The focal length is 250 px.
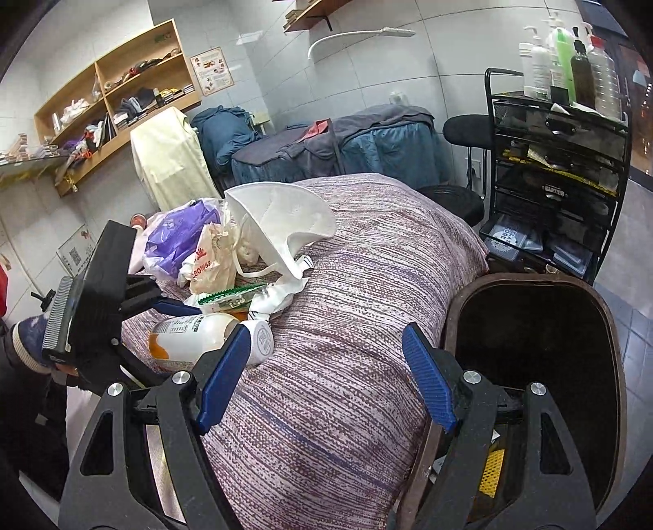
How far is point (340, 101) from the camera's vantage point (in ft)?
4.91

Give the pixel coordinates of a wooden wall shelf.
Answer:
(114, 89)

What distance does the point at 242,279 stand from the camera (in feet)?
0.82

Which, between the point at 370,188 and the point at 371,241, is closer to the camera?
the point at 371,241

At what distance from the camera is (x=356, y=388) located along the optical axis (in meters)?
0.15

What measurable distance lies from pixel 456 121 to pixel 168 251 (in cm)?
100.2

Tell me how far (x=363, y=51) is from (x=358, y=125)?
0.75 m

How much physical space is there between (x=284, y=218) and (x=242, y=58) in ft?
10.44

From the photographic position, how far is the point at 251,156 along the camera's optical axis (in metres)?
1.52

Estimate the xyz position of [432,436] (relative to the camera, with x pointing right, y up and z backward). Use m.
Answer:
(0.078, -0.130, -0.144)

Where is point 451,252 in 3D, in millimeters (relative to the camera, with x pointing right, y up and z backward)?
(144, 13, -267)

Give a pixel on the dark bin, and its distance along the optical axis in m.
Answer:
(530, 279), 0.213 m

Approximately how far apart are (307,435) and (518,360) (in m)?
0.34

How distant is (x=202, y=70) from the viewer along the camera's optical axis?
1.94m

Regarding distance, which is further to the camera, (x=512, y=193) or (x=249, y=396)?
(x=512, y=193)

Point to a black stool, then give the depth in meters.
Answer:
(469,126), 0.708 meters

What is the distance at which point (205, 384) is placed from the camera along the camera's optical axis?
7.2cm

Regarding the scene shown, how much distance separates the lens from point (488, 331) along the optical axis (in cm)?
26.4

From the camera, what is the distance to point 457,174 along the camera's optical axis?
42.32 inches

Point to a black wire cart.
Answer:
(559, 142)

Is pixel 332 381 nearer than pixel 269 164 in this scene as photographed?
Yes

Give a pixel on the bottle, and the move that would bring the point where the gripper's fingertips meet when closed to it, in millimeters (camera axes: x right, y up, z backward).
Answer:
(191, 332), offset (-123, -26, -66)
